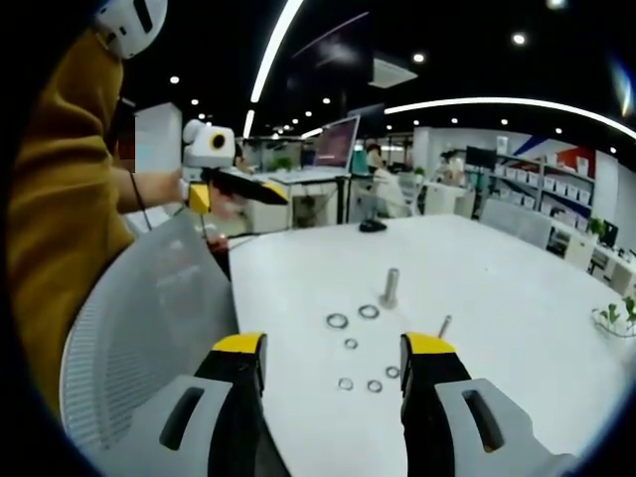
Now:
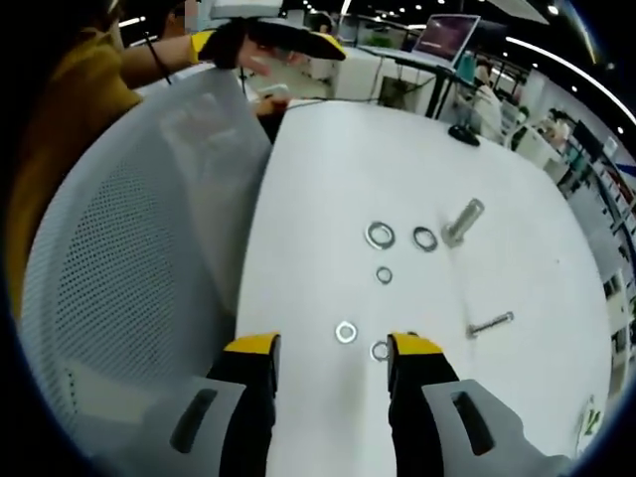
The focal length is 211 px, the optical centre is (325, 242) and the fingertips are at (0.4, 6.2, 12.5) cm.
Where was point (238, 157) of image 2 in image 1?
[210, 291]
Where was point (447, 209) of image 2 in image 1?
[376, 284]
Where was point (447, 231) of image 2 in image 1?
[382, 298]
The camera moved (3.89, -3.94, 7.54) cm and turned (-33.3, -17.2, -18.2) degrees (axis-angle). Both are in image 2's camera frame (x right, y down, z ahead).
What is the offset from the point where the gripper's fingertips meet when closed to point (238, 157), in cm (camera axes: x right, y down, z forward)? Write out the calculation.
Match in image 1: (210, 291)
Lens distortion: too large to triangulate
Depth by eye ≈ 25.6 cm
Right of the camera ≈ -11.9 cm
Down from the camera ≈ -11.7 cm
From the fingertips = (right, down, depth) - fingertips = (-11.9, -11.7, 25.6) - (0.4, 6.2, 12.5) = (-12.3, -17.9, 13.1) cm
Would closing now pinch that exact spot? no
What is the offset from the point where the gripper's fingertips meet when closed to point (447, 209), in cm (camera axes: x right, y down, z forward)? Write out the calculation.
Match in image 1: (376, 284)
Lens distortion: too large to triangulate
Depth by eye ≈ 26.8 cm
Right of the camera ≈ 17.7 cm
Down from the camera ≈ -4.9 cm
From the fingertips = (right, down, depth) - fingertips = (17.7, -4.9, 26.8) - (0.4, 6.2, 12.5) = (17.3, -11.1, 14.3) cm
Would closing now pinch that exact spot? no
